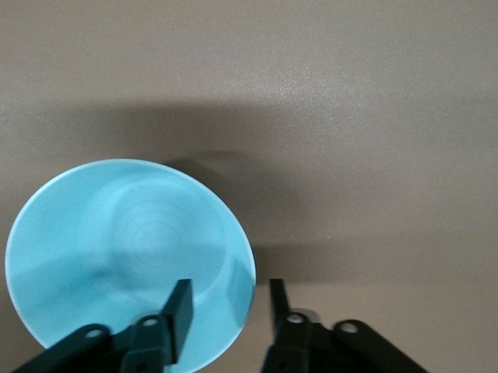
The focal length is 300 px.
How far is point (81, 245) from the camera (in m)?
0.180
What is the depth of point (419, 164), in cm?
17.9
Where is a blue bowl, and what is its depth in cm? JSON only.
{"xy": [103, 242], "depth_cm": 18.5}
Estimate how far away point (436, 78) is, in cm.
16.9
